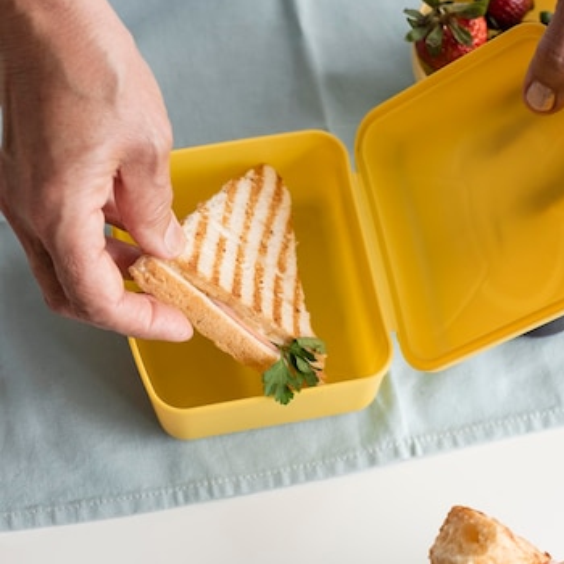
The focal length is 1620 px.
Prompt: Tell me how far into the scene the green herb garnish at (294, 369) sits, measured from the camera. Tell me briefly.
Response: Somewhere near 89.3 cm.

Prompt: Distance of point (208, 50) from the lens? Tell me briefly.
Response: Somewhere near 102.3 cm.

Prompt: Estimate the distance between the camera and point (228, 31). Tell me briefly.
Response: Looks like 102.8 cm.

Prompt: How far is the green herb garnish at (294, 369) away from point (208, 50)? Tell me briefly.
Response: Just about 25.1 cm.

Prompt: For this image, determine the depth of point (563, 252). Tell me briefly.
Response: About 86.0 cm from the camera.

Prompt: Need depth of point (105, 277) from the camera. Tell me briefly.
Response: Looks like 80.3 cm.

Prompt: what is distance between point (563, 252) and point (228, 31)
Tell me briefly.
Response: Around 29.9 cm, point to point.

